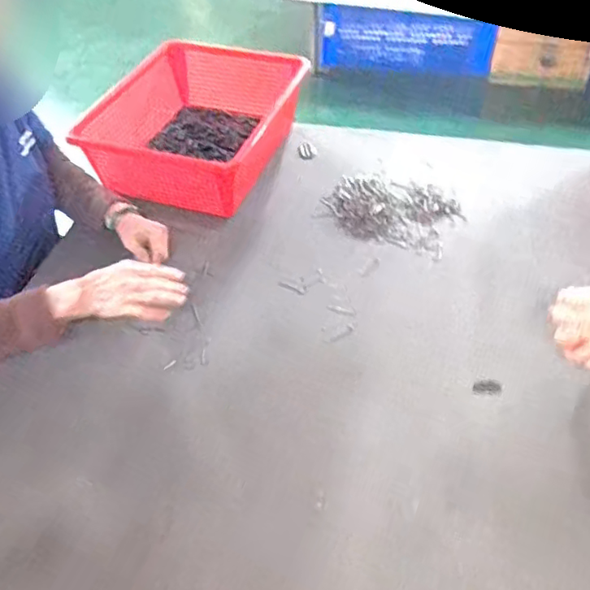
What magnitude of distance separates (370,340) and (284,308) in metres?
0.136

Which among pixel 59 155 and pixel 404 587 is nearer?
pixel 404 587

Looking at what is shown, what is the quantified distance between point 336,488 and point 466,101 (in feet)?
7.551

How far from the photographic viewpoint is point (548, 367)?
0.732 metres

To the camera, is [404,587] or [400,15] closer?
[404,587]

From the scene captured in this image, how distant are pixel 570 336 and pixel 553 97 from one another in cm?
208.8

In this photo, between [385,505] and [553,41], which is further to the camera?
[553,41]

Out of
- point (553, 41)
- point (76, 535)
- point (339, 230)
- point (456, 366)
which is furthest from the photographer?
point (553, 41)

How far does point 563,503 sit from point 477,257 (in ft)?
1.248

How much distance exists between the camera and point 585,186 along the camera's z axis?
101.7 cm

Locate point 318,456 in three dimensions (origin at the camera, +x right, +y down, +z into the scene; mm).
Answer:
(27, 188, 664)

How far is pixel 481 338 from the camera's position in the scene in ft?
2.537

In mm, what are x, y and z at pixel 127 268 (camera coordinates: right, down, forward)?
(-210, -33, 717)

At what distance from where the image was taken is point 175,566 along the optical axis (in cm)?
58.3

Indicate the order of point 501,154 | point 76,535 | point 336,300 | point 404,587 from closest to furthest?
point 404,587, point 76,535, point 336,300, point 501,154

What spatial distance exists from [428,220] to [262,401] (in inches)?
16.82

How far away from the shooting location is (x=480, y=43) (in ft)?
7.820

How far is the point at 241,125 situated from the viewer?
1140 mm

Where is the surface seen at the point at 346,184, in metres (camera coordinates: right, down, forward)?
(0.091, -0.195, 1.002)

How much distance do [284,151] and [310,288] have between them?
359 mm

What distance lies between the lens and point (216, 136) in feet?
3.643

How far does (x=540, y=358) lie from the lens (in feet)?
2.434

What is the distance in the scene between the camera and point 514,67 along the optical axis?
7.892ft
